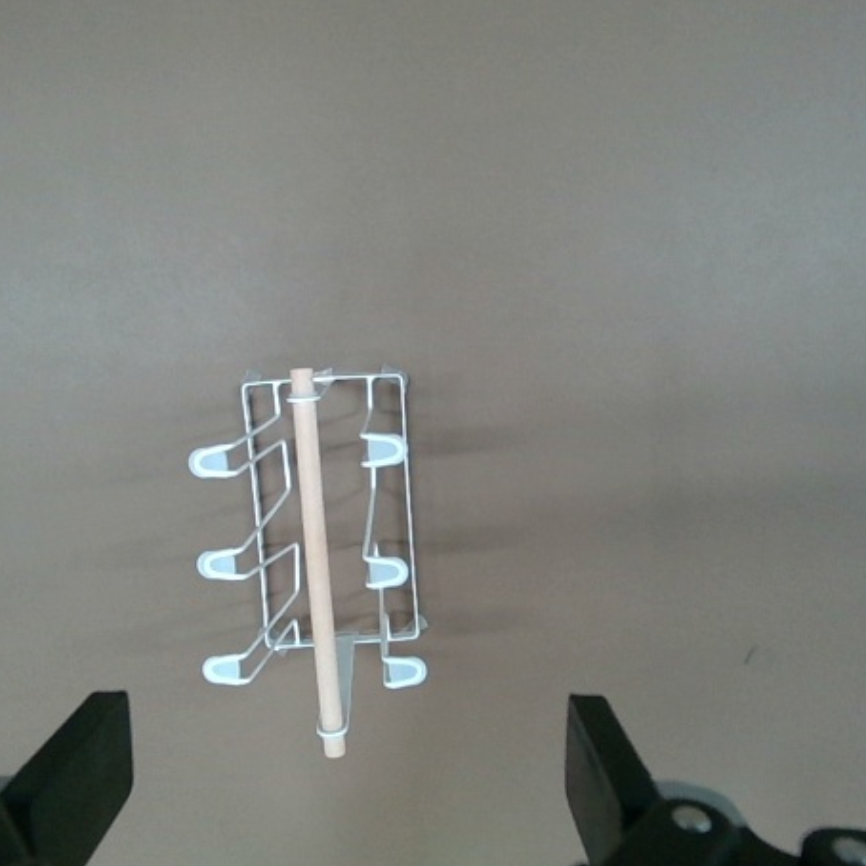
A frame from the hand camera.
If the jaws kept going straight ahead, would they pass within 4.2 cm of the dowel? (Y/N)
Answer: N
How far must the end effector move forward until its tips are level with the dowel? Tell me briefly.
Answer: Approximately 27.7 cm.
